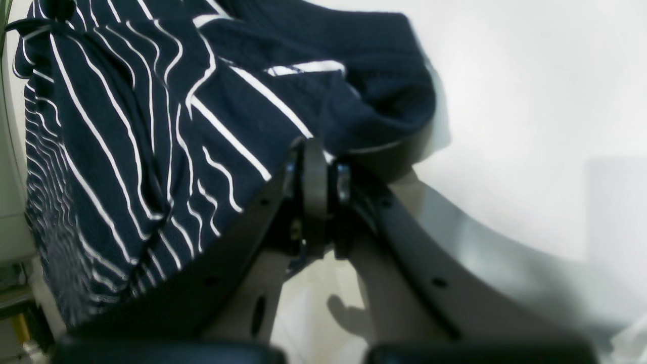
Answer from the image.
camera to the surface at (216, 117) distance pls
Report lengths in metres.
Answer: Relative to the camera, the surface at (216, 117) sits at a depth of 0.150 m.
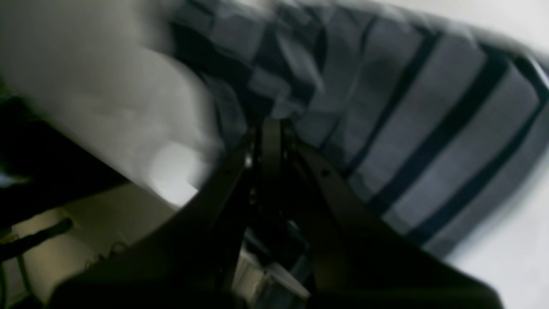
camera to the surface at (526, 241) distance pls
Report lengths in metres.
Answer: Relative to the camera, the surface at (526, 241) sits at a depth of 0.160 m.
